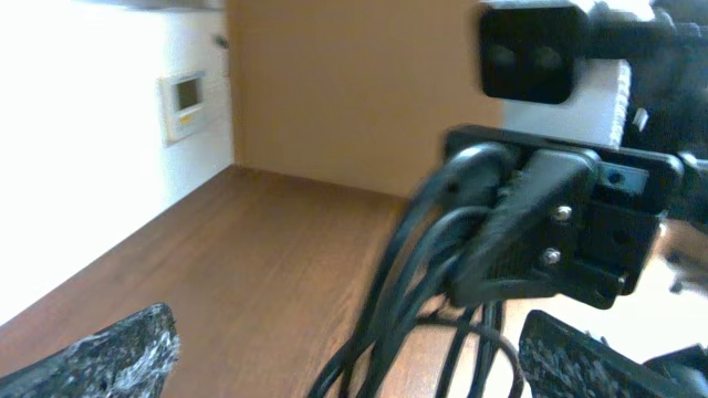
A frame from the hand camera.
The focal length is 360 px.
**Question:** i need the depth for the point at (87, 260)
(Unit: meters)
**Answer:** Around 0.575 meters.

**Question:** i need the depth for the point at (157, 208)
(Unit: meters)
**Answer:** Around 0.715 meters.

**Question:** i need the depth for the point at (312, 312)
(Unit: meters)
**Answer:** Around 0.538 meters.

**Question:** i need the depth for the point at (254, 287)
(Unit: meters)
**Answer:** Around 0.572 meters.

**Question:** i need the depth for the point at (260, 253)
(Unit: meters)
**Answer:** Around 0.647 meters.

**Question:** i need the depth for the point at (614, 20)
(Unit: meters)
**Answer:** Around 0.136 meters.

